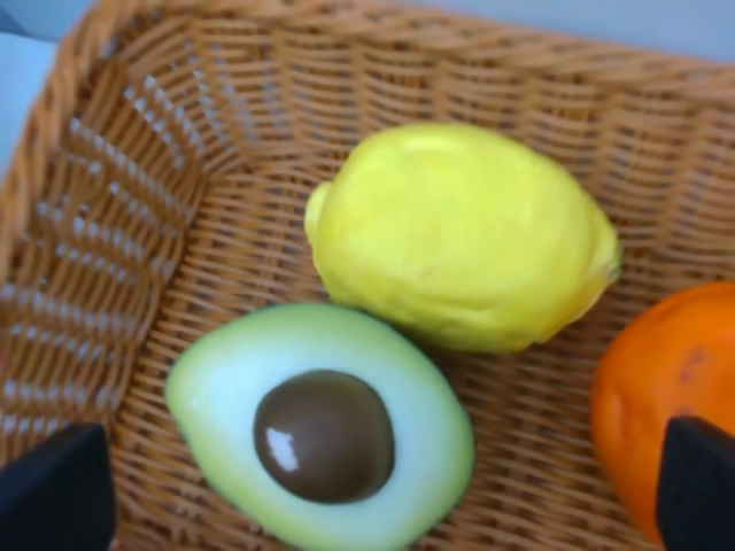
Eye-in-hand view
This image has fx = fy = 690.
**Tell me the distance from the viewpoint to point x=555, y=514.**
20.6 cm

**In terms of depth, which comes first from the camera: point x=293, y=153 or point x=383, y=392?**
point x=383, y=392

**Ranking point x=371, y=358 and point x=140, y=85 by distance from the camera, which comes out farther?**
point x=140, y=85

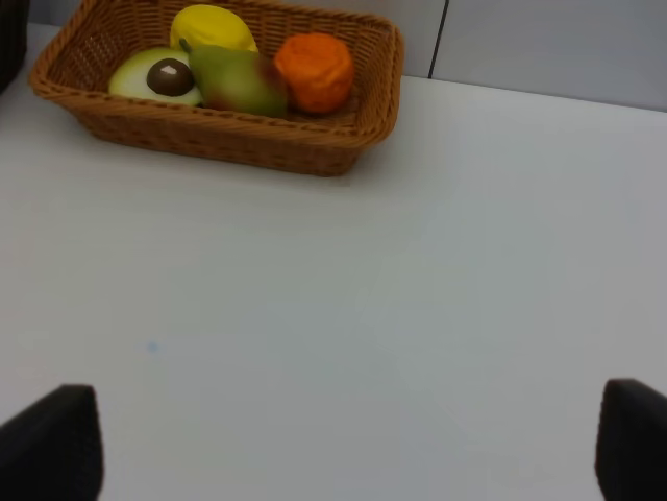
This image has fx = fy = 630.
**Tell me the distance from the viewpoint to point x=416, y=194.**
54.8 cm

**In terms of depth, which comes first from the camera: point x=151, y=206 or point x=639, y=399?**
point x=639, y=399

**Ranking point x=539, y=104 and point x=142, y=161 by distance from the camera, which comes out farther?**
point x=539, y=104

